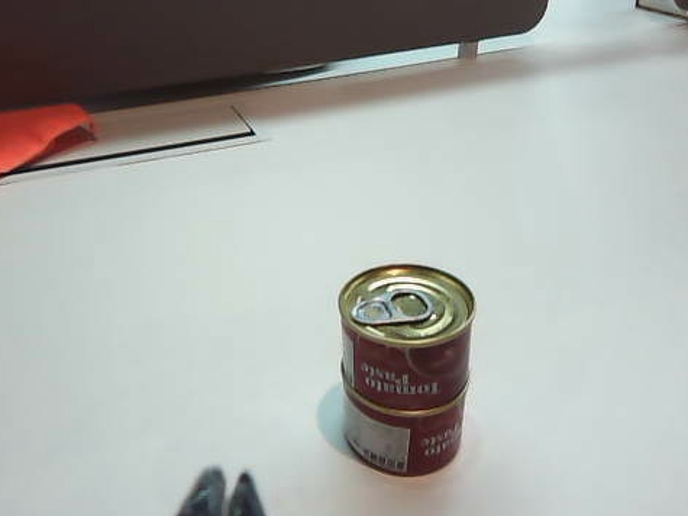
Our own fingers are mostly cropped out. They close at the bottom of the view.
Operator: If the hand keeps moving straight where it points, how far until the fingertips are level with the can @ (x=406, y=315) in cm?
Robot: 14.5
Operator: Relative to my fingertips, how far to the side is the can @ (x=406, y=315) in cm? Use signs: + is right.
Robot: 5.2
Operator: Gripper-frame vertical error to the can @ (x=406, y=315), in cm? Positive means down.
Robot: 7.3
